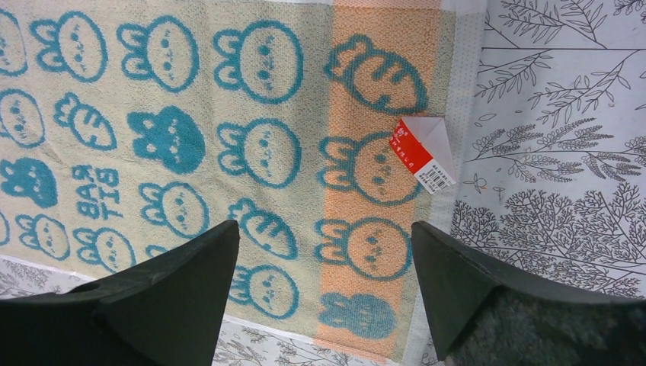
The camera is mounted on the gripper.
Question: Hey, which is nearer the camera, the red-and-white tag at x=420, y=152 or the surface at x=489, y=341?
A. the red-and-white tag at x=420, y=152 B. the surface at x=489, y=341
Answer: B

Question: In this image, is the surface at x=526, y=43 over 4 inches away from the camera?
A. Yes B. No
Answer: A

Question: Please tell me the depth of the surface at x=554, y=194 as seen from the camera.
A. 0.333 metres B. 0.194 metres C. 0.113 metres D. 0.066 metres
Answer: B

